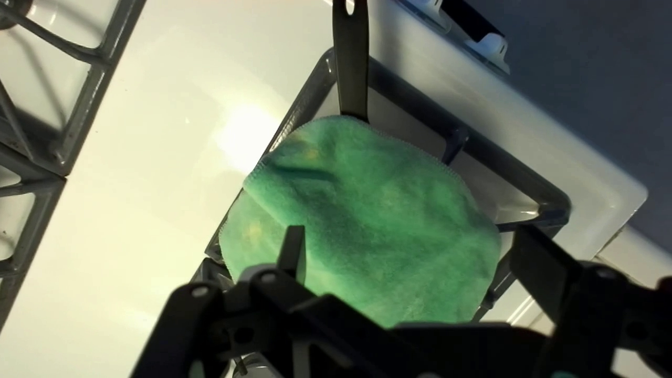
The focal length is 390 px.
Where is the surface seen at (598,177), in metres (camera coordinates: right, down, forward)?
(0.229, -0.012, 0.340)

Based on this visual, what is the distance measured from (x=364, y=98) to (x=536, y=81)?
1111mm

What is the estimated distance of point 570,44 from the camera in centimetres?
113.4

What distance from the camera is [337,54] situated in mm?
251

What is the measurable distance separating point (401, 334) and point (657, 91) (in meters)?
1.47

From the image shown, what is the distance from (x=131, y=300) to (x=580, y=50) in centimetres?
129.9

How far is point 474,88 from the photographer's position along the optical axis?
0.32 meters

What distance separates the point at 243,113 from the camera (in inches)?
13.16

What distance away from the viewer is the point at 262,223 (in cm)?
24.8

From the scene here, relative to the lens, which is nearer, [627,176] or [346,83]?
[346,83]

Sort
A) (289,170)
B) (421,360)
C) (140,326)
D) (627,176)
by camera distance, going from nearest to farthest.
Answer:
(421,360)
(289,170)
(627,176)
(140,326)

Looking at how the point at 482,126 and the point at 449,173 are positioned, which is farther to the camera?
the point at 482,126

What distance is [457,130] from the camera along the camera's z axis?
12.82 inches

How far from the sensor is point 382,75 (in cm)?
32.1

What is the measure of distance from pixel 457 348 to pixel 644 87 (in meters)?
1.44

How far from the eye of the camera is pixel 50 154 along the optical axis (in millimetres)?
337

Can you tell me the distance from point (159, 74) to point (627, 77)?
133.3 cm

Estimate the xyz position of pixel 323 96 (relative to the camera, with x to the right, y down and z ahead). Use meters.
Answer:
(-0.013, -0.080, 0.327)

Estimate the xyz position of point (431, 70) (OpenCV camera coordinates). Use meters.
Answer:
(0.077, -0.100, 0.318)

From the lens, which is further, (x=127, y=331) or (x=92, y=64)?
(x=127, y=331)

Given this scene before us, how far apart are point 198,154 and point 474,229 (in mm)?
241

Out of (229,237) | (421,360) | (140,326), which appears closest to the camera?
(421,360)

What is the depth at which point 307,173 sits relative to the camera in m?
0.23
